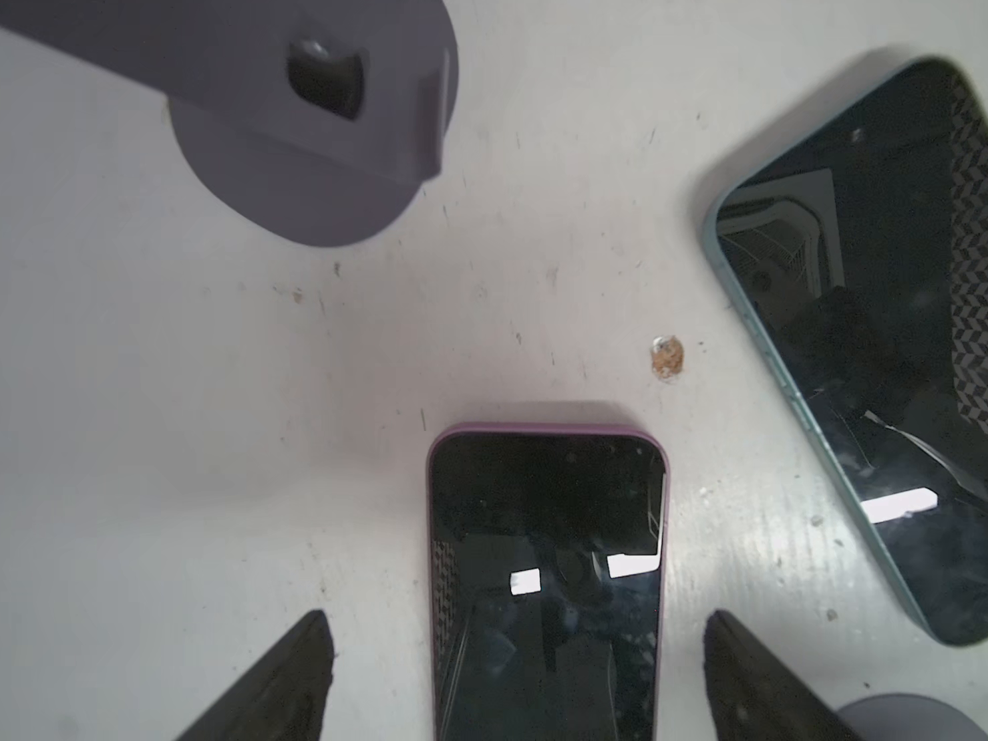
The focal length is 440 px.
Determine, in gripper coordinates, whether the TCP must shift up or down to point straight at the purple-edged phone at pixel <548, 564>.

down

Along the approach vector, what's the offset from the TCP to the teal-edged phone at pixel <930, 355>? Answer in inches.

~2.2 in

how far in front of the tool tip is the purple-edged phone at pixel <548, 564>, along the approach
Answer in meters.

~0.040 m

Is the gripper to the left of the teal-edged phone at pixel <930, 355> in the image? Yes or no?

yes

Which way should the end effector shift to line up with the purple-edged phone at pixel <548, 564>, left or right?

right

